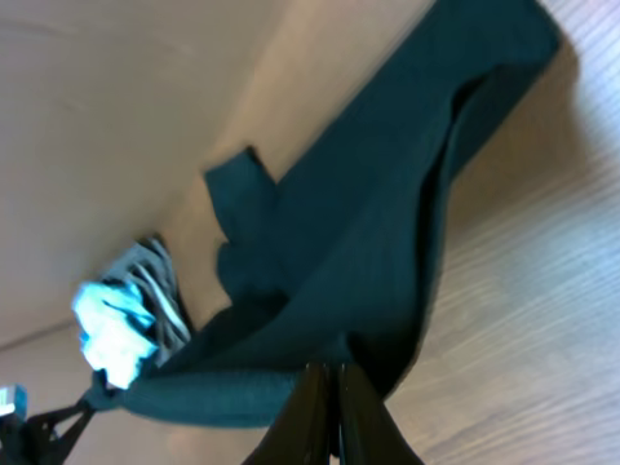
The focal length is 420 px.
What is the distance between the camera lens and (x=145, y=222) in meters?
0.86

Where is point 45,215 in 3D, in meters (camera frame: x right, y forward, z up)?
(-0.418, 0.684, 0.028)

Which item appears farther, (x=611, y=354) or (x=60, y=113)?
(x=60, y=113)

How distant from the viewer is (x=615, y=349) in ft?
1.06

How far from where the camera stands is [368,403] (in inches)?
2.78

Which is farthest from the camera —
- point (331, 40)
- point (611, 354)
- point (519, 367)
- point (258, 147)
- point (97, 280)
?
point (97, 280)

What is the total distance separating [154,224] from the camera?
88.7 centimetres

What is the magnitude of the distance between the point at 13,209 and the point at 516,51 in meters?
0.69

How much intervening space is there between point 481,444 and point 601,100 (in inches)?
13.75

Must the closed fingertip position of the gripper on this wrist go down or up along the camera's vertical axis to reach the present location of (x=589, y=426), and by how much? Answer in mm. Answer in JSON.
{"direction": "down", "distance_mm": 134}

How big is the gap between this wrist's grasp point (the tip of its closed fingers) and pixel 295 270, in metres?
0.52

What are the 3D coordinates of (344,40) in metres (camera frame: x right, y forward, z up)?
(0.040, 0.481, 0.222)

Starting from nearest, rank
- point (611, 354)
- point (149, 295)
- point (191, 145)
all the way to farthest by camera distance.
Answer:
point (611, 354) → point (191, 145) → point (149, 295)

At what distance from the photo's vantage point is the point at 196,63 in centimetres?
56.3

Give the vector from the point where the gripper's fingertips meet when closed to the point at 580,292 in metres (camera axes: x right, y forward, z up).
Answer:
(0.221, 0.241, -0.016)

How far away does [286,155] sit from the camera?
590 millimetres

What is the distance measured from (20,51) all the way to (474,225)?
1.599ft

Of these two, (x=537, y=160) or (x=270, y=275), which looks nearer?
(x=537, y=160)

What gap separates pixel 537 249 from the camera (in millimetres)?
356

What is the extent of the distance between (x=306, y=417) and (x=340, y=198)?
18.27 inches

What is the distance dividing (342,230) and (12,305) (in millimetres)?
764

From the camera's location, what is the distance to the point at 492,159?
0.38 meters

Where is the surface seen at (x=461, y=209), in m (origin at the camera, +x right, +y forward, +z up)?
(0.150, 0.406, 0.022)

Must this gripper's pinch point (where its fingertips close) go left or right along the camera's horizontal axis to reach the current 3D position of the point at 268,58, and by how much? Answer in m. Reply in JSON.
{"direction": "left", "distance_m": 0.063}

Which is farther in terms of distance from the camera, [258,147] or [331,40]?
[258,147]

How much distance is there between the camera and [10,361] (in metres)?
1.06

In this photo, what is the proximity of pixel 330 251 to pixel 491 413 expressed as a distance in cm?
26.2
